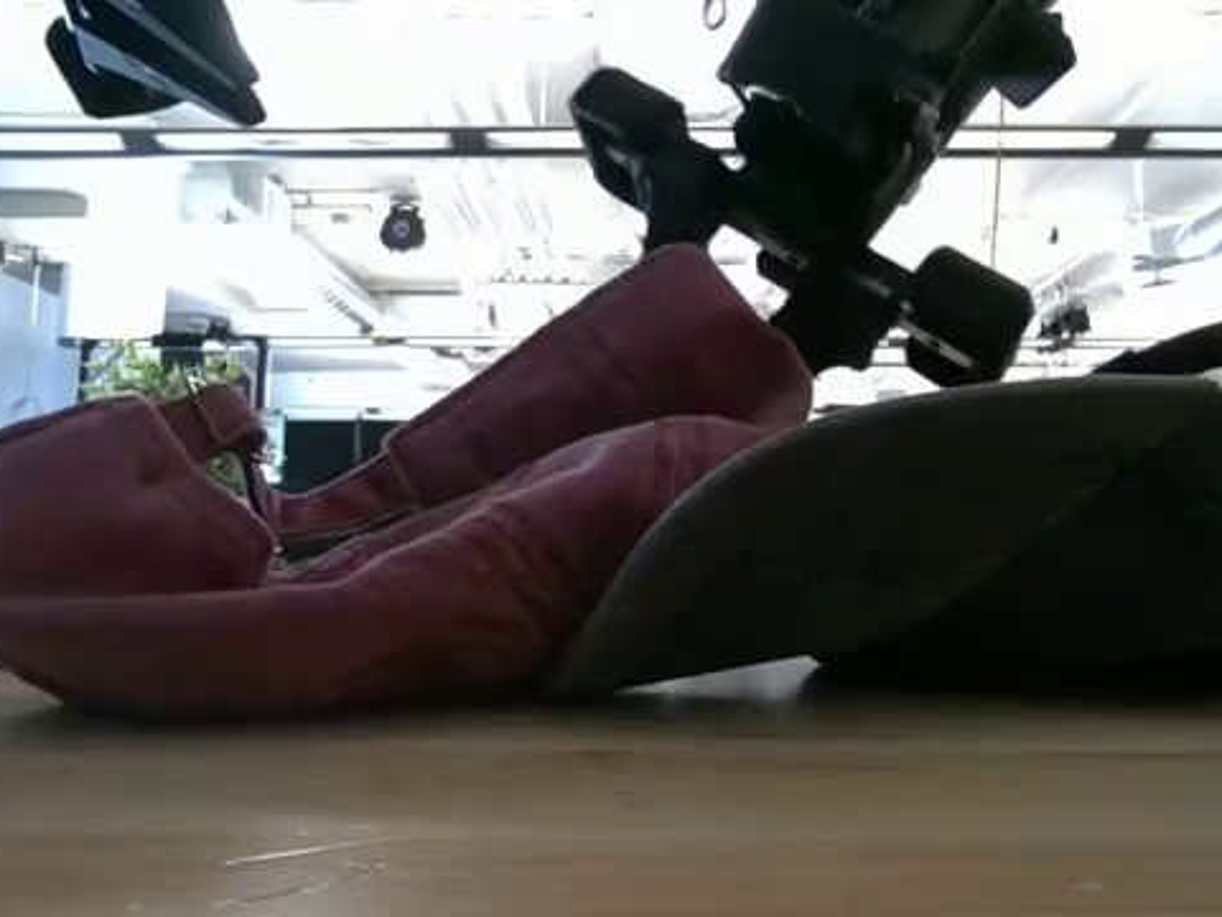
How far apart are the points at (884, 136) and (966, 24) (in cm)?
8.8
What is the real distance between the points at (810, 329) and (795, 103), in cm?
7.2
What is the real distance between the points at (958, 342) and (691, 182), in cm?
11.0
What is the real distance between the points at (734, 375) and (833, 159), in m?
0.08
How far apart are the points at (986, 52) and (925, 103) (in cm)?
9.6
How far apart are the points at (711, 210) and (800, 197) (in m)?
0.03
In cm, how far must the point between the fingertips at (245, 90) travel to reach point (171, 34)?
3.0
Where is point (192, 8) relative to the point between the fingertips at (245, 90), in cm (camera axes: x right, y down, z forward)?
-1.0, -2.2, -2.0
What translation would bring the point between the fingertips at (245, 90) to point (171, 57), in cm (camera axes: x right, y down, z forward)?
-3.3, -1.6, 0.6
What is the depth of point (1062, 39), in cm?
31.4
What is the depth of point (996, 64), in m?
0.31
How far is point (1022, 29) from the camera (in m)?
0.31
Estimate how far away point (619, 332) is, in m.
0.30
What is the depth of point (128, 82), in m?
0.40
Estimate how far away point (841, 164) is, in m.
0.28
